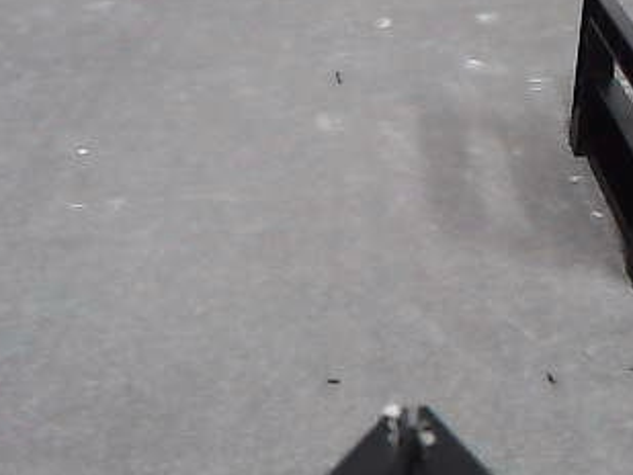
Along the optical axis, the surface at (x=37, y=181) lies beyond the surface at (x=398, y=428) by 32.0 cm.
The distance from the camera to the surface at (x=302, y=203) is 41.3 cm.
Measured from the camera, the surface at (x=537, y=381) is 30.6 cm away.
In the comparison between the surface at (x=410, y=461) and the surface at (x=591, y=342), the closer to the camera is the surface at (x=410, y=461).
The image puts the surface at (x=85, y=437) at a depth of 30.1 cm.
